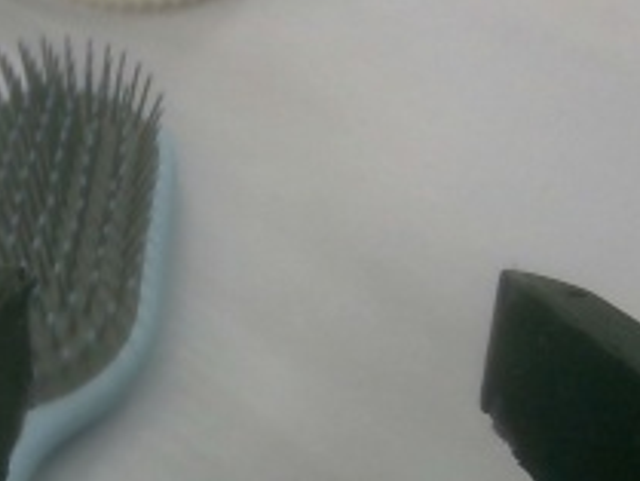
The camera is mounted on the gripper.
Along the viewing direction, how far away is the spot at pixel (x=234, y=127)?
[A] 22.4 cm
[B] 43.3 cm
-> [A] 22.4 cm
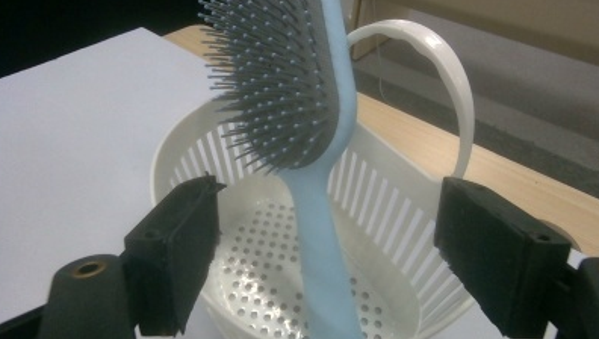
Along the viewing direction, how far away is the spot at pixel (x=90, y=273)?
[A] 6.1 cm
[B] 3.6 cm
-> [A] 6.1 cm
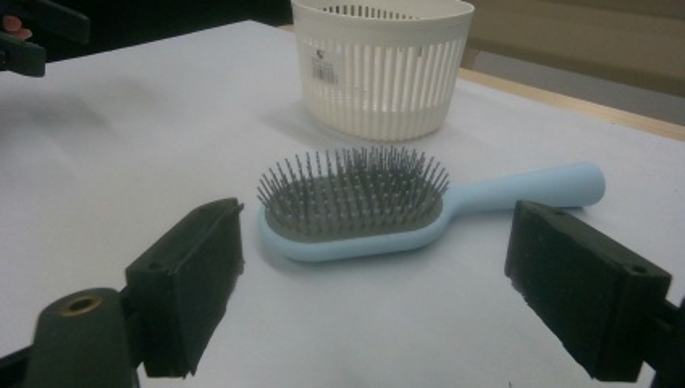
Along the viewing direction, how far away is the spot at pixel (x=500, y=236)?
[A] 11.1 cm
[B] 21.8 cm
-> [B] 21.8 cm
